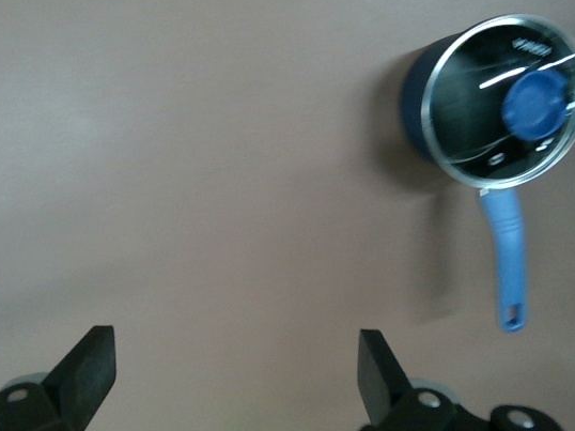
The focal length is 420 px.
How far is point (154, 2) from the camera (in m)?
0.454
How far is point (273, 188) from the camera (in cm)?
51.2
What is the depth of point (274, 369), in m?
0.571
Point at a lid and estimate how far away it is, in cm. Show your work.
Position in the image: (524, 81)
Edges: (441, 165), (569, 37)
Size in pixels = sqrt((569 - 441)**2 + (165 - 37)**2) = 181 px
Actual size ~ 17.0 cm
Distance from the camera = focal length * actual size / size in pixels = 420 * 17.0 / 181 = 39.4 cm
